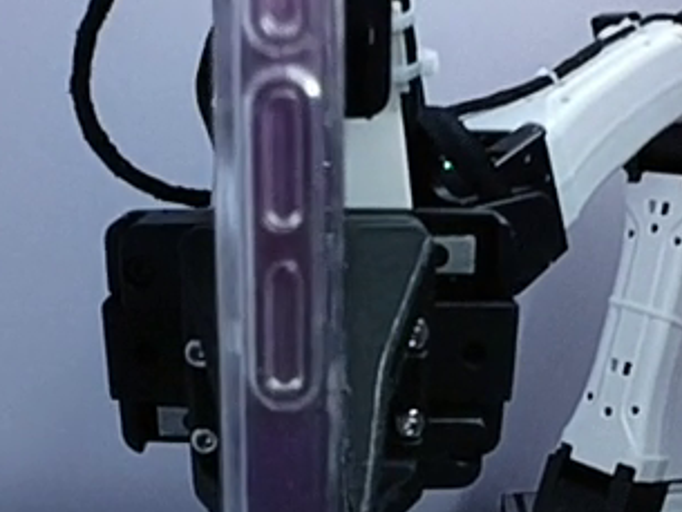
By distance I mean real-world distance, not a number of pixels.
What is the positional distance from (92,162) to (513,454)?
1.595 ft

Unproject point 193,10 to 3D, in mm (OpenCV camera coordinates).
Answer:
(-127, -216, 634)

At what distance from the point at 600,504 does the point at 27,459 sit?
58.4cm

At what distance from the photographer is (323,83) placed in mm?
61

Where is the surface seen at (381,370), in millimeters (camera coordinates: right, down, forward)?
(7, 20, 134)

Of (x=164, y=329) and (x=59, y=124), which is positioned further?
(x=59, y=124)

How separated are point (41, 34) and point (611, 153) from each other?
525mm

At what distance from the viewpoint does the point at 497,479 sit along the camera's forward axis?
2.351 ft

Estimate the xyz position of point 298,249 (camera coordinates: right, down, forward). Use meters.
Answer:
(-0.004, -0.001, 0.063)

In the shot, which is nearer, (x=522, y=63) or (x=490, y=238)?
(x=490, y=238)

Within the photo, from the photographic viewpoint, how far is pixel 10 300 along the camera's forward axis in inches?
27.78

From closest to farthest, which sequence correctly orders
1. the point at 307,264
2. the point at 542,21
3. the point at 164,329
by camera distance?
1. the point at 307,264
2. the point at 164,329
3. the point at 542,21

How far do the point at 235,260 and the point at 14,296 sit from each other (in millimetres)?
715

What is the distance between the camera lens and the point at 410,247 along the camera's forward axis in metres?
0.161

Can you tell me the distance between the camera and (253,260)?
6.3 cm

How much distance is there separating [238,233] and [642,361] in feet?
1.416

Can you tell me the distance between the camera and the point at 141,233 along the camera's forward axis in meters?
0.173

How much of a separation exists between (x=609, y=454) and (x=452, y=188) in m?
0.250

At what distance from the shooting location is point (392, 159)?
194 millimetres

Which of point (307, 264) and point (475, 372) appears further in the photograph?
point (475, 372)

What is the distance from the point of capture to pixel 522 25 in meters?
0.623

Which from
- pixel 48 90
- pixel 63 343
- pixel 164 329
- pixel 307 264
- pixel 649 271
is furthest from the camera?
pixel 63 343

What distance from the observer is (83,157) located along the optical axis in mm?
671
